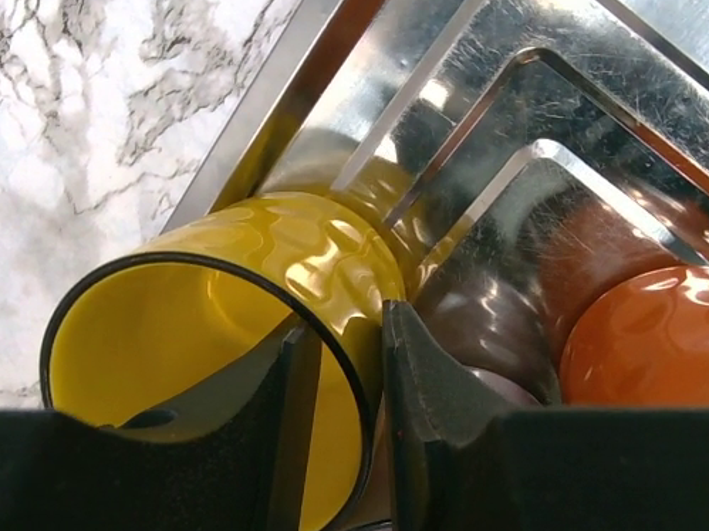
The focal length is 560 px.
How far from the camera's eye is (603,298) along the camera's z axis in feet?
0.618

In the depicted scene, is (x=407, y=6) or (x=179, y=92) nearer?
(x=407, y=6)

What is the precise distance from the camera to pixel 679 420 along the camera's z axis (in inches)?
1.28

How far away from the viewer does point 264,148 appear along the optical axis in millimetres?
198

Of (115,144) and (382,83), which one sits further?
(115,144)

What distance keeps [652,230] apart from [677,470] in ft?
0.577

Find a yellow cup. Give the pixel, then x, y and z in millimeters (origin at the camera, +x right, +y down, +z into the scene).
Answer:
(274, 266), at (-18, 0, 131)

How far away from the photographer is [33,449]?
0.109 ft

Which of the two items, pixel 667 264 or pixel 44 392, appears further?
pixel 667 264

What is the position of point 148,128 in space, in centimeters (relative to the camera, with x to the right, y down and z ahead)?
(-7.8, -5.2, 21.2)

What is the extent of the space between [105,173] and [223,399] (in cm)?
16.9

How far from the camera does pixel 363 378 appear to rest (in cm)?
12.8

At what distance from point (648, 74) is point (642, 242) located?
55 mm

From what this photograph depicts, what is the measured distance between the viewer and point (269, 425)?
0.076 m

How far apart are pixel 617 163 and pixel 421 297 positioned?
0.083 meters

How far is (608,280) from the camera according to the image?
193mm

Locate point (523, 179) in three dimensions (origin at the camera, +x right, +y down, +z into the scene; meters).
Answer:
(0.058, -0.029, 0.188)

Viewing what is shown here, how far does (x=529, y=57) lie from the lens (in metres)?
0.174
